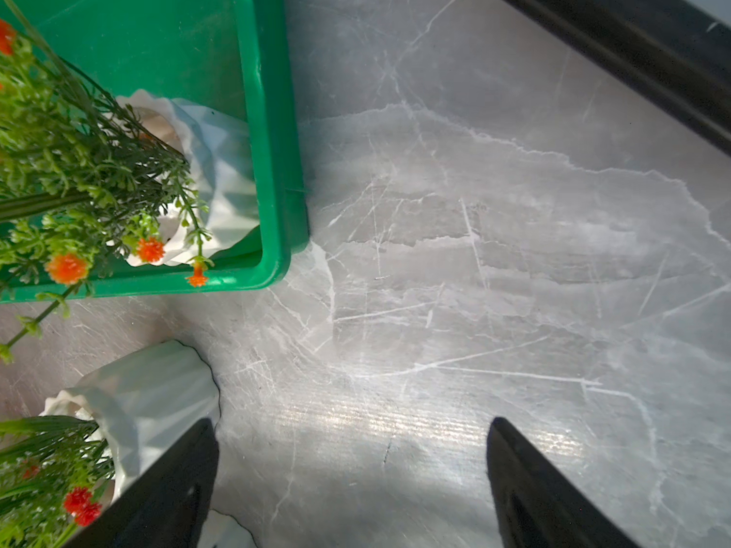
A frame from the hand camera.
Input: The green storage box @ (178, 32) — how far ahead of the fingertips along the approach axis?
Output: 23.0 centimeters
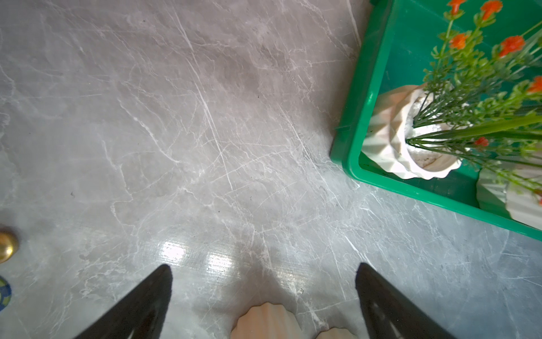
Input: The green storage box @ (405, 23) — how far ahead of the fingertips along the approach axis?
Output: 23.7 centimeters
